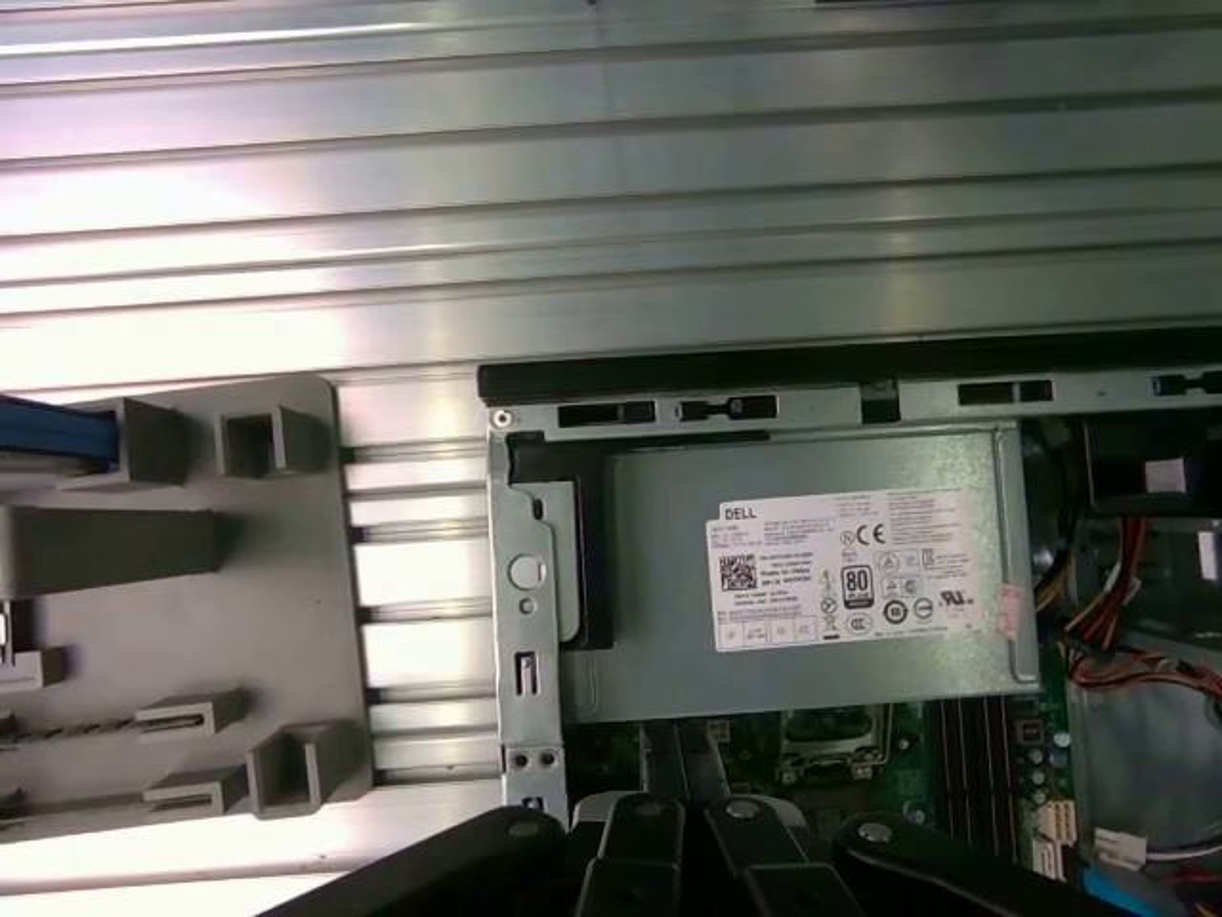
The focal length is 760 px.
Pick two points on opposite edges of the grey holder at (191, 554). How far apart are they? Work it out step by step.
Real span ≈ 2.9 cm
Edges: (126, 509), (126, 583)
Span in pixels = 583 - 509 = 74 px
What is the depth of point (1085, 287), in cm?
38.2
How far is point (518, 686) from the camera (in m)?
0.200
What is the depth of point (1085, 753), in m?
0.363
